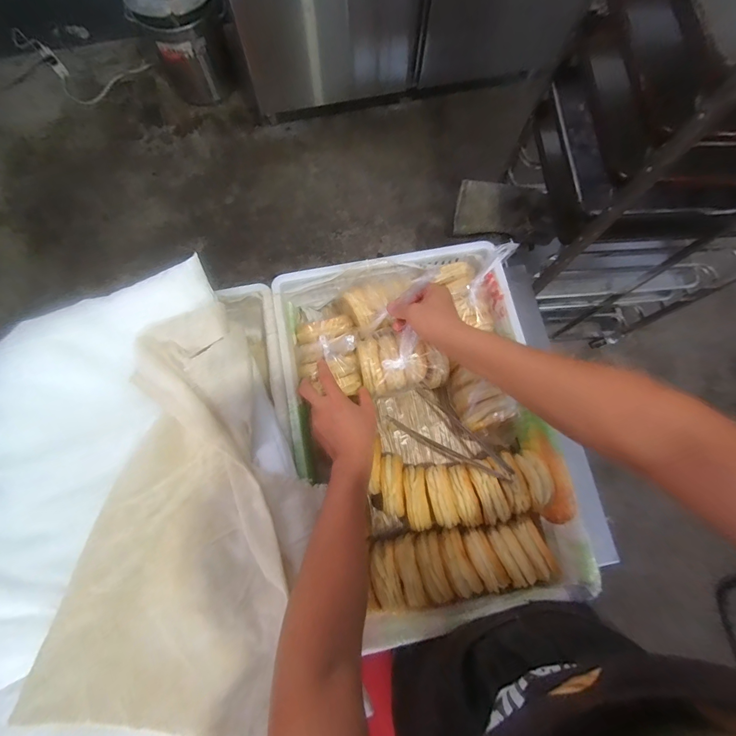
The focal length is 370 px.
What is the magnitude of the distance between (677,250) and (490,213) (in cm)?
52.0

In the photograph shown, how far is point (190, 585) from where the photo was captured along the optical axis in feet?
1.651

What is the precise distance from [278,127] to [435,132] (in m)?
0.797

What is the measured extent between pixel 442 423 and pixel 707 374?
5.267ft

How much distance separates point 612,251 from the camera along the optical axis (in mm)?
1101

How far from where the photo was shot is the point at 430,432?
700 millimetres

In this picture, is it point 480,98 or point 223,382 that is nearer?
point 223,382

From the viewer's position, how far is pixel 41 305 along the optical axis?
5.066 ft

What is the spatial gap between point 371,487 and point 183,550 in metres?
0.286

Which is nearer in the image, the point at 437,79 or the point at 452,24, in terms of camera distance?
the point at 452,24

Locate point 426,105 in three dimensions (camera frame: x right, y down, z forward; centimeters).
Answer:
(30.9, -137.7, 193.3)

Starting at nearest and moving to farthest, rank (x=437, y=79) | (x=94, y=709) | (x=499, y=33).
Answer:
(x=94, y=709) → (x=437, y=79) → (x=499, y=33)

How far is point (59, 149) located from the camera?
6.012ft

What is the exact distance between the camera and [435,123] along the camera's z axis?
73.22 inches

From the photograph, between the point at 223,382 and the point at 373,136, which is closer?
the point at 223,382

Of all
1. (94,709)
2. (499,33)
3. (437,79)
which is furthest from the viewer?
(499,33)

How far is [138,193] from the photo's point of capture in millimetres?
1788

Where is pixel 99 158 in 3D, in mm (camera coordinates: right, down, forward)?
(-1337, -1041, 1830)

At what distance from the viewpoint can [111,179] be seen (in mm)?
1801

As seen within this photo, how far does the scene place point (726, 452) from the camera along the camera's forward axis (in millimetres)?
306

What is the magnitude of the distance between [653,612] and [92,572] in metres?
1.726

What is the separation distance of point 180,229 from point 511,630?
6.390 feet

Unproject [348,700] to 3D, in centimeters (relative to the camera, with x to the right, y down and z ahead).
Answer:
(-1.7, 28.6, 31.6)
